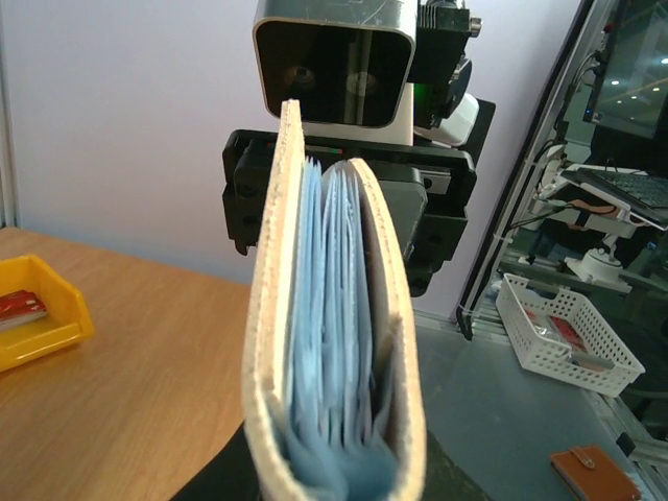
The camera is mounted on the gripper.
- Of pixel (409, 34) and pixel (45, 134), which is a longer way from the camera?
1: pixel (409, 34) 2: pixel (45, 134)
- 2
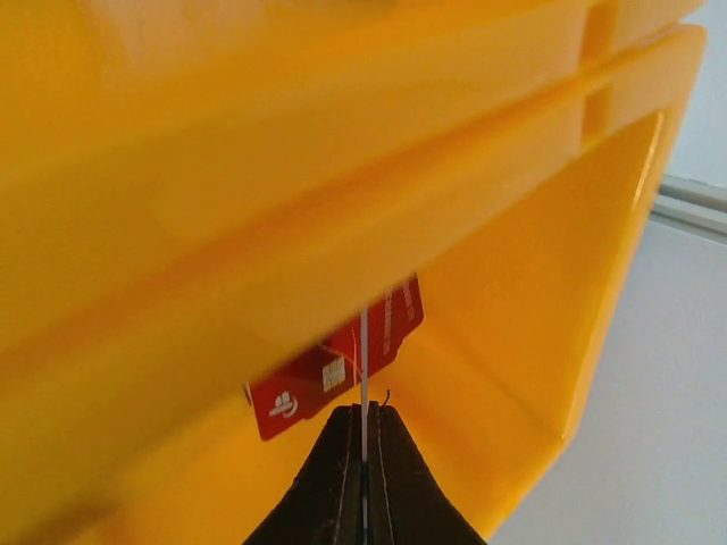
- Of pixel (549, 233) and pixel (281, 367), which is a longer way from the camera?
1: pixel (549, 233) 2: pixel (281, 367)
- 2
